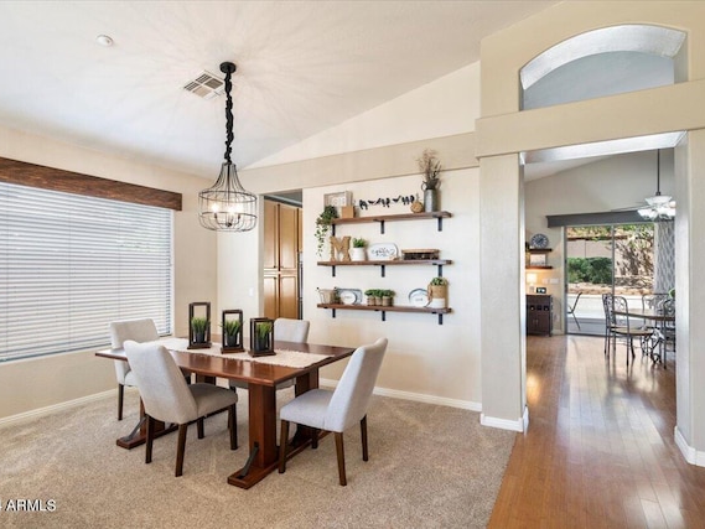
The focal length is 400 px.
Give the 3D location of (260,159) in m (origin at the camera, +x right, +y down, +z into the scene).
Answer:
(-1.17, -1.35, 5.10)

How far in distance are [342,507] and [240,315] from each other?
162 cm

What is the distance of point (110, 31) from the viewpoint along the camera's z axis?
2662 millimetres

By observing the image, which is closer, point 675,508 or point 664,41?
point 675,508

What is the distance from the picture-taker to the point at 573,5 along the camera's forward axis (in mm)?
3077

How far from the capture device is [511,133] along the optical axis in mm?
3265

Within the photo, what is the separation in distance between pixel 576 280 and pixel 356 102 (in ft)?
21.9

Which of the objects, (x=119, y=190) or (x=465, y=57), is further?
(x=119, y=190)

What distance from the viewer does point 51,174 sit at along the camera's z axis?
3775 millimetres

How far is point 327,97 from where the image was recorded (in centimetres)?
395

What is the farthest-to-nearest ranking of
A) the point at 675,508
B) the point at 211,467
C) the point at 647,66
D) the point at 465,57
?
the point at 647,66
the point at 465,57
the point at 211,467
the point at 675,508

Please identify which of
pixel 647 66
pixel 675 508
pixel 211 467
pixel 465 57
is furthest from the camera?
pixel 647 66

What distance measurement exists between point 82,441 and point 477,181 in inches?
158

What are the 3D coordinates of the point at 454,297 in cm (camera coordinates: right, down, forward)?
(101, 33, 387)

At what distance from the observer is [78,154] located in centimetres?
401

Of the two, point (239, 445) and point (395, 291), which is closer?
point (239, 445)

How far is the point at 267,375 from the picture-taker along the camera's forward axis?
8.03 feet

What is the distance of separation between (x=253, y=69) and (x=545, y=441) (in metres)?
3.83

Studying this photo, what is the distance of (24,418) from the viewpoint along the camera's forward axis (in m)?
3.59

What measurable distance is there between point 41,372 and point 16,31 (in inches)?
112

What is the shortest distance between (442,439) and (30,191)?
4282mm

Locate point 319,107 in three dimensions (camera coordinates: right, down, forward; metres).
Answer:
(-0.34, -1.63, 4.12)

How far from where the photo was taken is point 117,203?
173 inches
